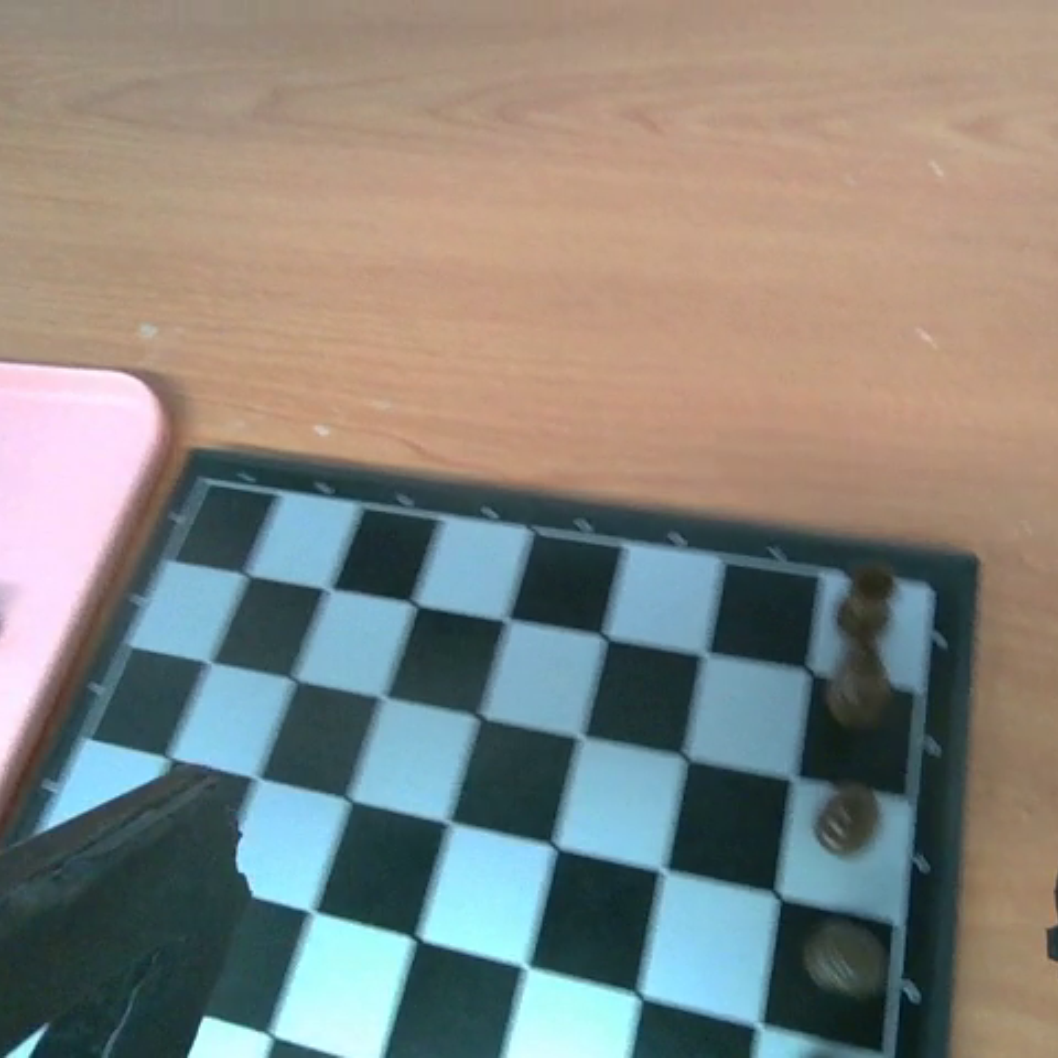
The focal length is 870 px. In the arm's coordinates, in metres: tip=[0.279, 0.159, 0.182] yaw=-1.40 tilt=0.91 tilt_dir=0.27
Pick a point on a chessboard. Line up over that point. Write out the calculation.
Chessboard: at (567, 810)
Where the gripper would land: (727, 904)
Gap right in the image ≈ -0.044 m
Gap up in the image ≈ 0.025 m
Image right, in the arm's axes = (cos(yaw), sin(yaw)) = (cos(-1.40), sin(-1.40)) = (0.170, -0.985)
Image up, in the arm's axes = (-sin(yaw), cos(yaw)) = (0.985, 0.170)
Move = gap right * image right + gap up * image up = -0.044 * (0.170, -0.985) + 0.025 * (0.985, 0.170) = (0.017, 0.048) m
New position = tip + move = (0.279, 0.159) + (0.017, 0.048) = (0.296, 0.207) m
Length of the move = sqrt(0.017^2 + 0.048^2) = 0.051 m
Already lined up (within 0.02 m)? 0.051 >= 0.02, so no
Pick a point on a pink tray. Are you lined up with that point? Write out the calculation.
Pink tray: at (49, 450)
Where the gripper would land: (727, 904)
Gap right in the image ≈ -0.267 m
Gap up in the image ≈ 0.165 m
Image right, in the arm's axes = (cos(yaw), sin(yaw)) = (cos(-1.40), sin(-1.40)) = (0.170, -0.985)
Image up, in the arm's axes = (-sin(yaw), cos(yaw)) = (0.985, 0.170)
Move = gap right * image right + gap up * image up = -0.267 * (0.170, -0.985) + 0.165 * (0.985, 0.170) = (0.117, 0.291) m
New position = tip + move = (0.279, 0.159) + (0.117, 0.291) = (0.396, 0.450) m
Length of the move = sqrt(0.117^2 + 0.291^2) = 0.314 m
Lined up (within 0.02 m)? 0.314 >= 0.02, so no
